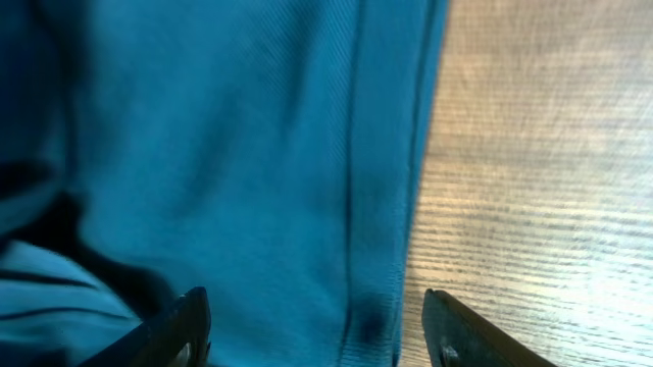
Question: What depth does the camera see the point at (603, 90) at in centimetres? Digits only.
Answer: 8.9

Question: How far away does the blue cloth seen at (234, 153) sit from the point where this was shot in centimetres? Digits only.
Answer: 12.8

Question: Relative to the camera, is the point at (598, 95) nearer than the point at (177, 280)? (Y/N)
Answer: Y.

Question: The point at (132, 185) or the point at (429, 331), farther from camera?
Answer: point at (132, 185)

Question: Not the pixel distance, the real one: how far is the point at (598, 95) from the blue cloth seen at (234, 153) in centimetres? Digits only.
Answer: 11.7

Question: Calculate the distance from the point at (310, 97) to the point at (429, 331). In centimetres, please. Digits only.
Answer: 8.0

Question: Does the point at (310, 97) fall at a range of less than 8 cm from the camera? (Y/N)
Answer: N.

